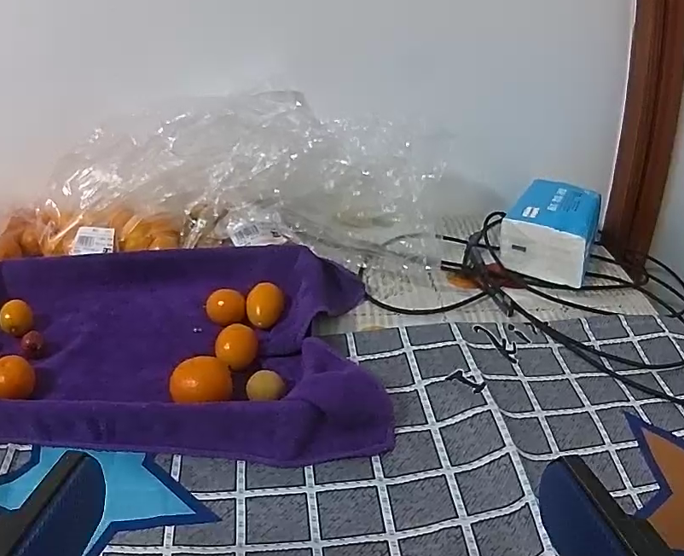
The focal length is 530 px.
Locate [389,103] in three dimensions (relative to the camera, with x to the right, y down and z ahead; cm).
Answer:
(5.4, -19.7, 57.1)

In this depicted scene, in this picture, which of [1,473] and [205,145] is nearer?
[1,473]

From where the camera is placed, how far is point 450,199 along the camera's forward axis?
62.9cm

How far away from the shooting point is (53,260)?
46.3 cm

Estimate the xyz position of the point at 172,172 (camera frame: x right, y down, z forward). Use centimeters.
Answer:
(-18.4, -11.7, 54.8)

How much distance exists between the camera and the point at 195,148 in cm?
54.8

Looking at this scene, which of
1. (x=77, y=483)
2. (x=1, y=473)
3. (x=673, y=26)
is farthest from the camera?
(x=673, y=26)

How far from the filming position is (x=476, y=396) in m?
0.346

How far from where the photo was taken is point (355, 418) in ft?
1.043

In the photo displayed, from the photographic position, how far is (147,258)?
470 millimetres

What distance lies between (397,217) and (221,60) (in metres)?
0.259

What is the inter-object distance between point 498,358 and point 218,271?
0.843 feet

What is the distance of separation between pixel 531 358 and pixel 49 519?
0.383 metres

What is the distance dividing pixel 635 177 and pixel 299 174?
416 mm

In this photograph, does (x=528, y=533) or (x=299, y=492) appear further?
(x=299, y=492)

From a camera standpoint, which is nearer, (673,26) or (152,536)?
(152,536)

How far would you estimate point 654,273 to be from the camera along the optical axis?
54.8 cm

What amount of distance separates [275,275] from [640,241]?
47.1cm

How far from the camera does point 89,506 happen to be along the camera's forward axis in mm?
90

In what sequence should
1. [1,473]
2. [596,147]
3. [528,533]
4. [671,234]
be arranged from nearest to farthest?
[528,533], [1,473], [671,234], [596,147]

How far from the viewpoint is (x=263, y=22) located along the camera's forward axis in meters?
0.518

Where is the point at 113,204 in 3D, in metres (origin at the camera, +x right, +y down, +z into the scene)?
(-0.252, -0.084, 0.541)

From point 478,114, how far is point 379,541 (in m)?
0.482
